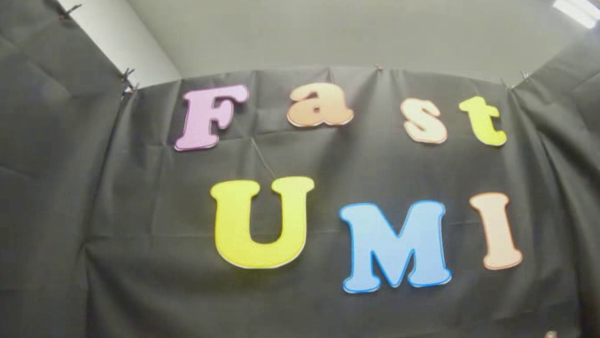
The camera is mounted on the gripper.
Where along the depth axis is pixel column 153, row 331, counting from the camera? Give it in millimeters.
About 719 millimeters.
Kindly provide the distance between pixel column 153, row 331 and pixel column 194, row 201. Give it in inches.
Straight line: 22 inches.
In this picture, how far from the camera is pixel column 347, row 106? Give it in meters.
Depth: 1.17 meters.
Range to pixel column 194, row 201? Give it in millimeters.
Looks like 963 millimeters.
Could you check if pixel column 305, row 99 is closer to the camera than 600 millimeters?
no
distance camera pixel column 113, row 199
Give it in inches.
37 inches, roughly.
